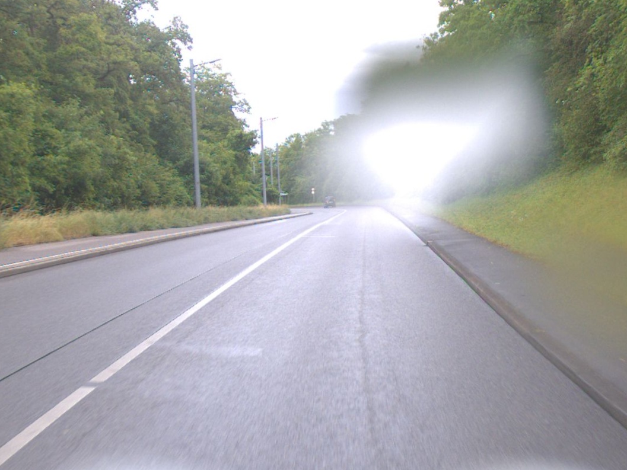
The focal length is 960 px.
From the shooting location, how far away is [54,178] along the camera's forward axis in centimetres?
3858

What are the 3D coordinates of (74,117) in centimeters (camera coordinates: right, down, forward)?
(-1044, -491, 4179)

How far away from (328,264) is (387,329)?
8.51 metres

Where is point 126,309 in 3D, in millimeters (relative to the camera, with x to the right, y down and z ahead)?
(-2266, 861, 11699)

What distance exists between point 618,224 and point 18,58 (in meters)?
26.9

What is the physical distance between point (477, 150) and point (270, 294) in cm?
4060

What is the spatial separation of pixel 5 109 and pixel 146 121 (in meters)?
35.4

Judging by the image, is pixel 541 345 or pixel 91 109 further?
pixel 91 109

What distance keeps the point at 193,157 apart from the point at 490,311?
58.4 m

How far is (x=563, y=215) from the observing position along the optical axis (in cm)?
2692

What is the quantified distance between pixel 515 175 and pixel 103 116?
22473 mm

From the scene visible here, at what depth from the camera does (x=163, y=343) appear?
30.6 ft

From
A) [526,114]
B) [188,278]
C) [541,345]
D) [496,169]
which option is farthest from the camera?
[496,169]

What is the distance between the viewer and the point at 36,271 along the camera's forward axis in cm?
1733

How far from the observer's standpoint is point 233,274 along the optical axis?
16790 millimetres

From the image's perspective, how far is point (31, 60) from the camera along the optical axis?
4402 centimetres

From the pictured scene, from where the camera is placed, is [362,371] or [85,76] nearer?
[362,371]

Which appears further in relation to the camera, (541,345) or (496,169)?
(496,169)

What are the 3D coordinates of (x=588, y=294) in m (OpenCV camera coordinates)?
(3.39, 0.70, 11.82)

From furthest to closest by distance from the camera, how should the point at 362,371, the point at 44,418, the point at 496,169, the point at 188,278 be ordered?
the point at 496,169
the point at 188,278
the point at 362,371
the point at 44,418

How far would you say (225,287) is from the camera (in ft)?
47.4

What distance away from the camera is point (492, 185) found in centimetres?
5042

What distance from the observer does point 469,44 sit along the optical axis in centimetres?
4445
